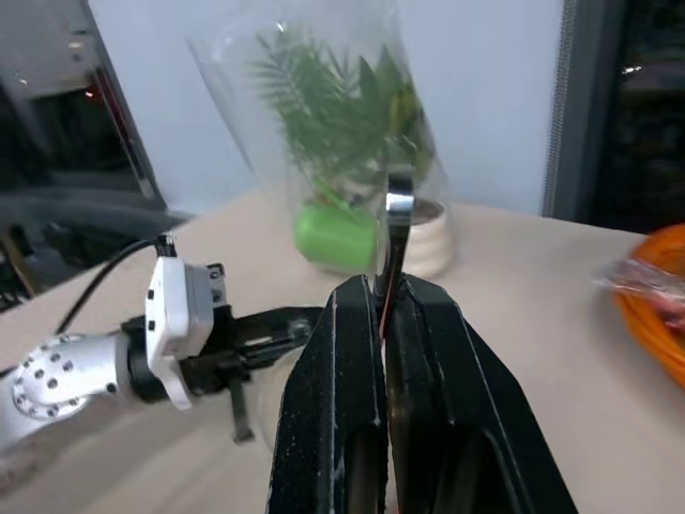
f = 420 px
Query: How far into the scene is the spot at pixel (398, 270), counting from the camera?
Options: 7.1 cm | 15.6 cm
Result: 7.1 cm
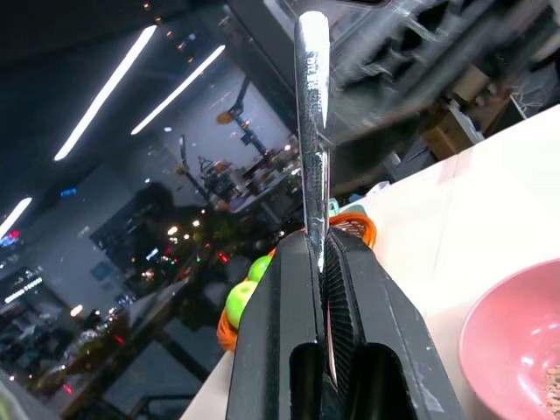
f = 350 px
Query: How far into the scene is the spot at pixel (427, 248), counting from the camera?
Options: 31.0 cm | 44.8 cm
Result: 44.8 cm
